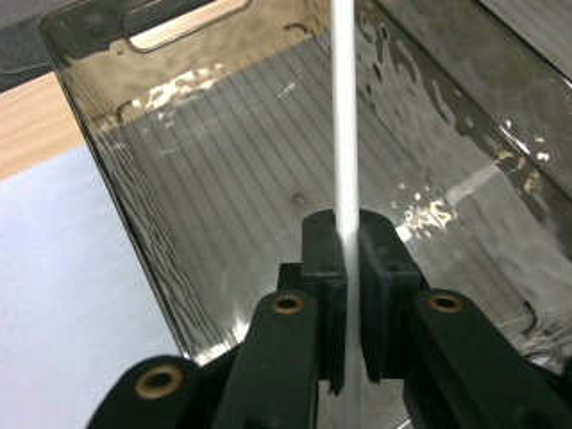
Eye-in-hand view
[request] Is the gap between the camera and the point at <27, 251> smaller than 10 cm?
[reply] no
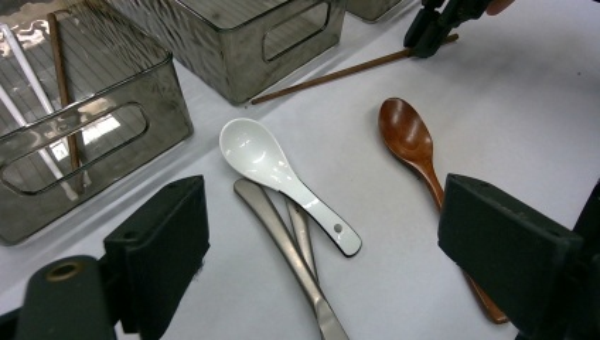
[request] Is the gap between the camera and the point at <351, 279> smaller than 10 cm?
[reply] no
